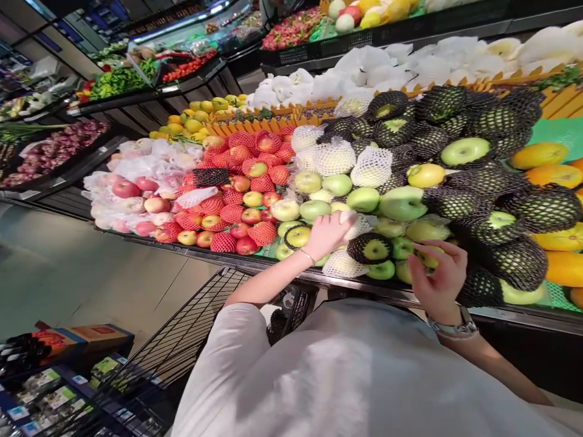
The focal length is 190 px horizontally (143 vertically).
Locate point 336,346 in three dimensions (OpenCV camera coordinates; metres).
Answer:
(0.057, 0.215, 0.238)

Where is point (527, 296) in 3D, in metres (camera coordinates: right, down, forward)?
(0.449, 0.198, 0.367)

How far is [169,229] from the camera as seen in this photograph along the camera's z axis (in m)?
0.639

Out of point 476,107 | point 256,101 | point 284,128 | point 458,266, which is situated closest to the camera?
point 458,266

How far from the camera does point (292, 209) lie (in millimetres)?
505

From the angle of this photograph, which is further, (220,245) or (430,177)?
(220,245)

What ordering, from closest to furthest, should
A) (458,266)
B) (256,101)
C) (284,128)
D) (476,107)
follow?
(458,266) → (476,107) → (284,128) → (256,101)

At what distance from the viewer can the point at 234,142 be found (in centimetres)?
69.2

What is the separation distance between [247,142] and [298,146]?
214mm

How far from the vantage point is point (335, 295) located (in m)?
1.304

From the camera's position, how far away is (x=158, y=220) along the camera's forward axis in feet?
2.395

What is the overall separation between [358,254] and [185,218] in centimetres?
57.5

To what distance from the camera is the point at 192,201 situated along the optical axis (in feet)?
1.891

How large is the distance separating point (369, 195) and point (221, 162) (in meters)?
0.572

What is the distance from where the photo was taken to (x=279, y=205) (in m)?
0.506

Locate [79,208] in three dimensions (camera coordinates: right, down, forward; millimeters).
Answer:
(-2172, -131, 1926)

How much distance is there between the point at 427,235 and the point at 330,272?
0.237 m

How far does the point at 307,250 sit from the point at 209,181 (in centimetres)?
46.9

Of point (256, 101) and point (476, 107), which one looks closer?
point (476, 107)

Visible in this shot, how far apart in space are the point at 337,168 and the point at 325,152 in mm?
54

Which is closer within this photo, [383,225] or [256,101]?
[383,225]

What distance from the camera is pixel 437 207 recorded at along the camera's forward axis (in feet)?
1.332

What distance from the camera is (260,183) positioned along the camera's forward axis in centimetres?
64.1
